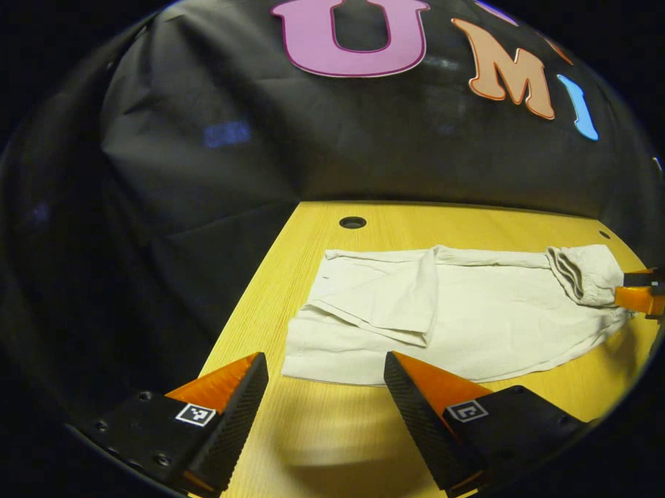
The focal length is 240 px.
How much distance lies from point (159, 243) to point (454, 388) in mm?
648

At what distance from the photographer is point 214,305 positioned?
65.2cm

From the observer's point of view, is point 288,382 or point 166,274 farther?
point 166,274

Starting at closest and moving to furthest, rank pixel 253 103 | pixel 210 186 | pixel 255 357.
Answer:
1. pixel 255 357
2. pixel 253 103
3. pixel 210 186

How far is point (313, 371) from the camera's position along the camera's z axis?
0.615ft

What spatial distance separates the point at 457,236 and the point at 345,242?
0.216 meters

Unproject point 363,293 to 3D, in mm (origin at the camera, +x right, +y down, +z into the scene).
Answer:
(36, 58, 266)

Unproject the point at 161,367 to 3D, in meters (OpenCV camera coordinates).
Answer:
(-0.501, 0.392, 0.468)

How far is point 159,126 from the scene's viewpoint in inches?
13.66

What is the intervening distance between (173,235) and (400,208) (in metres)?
0.564

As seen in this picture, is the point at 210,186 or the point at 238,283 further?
the point at 238,283

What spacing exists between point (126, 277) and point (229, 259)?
30.1 centimetres

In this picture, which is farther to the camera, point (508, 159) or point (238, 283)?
point (238, 283)

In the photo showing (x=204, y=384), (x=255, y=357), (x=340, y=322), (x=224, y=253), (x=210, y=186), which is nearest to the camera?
(x=204, y=384)

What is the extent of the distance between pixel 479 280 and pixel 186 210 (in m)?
0.603

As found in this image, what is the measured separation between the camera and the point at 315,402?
16.2cm

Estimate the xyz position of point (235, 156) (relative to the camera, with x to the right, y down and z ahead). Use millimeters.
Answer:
(-215, -237, 457)

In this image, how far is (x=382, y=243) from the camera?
1.317ft

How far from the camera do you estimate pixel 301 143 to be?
1.524 feet

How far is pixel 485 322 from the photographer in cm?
20.8

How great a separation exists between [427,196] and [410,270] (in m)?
0.326

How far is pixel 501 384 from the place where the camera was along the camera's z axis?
0.470ft

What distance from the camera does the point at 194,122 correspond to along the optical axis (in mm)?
375
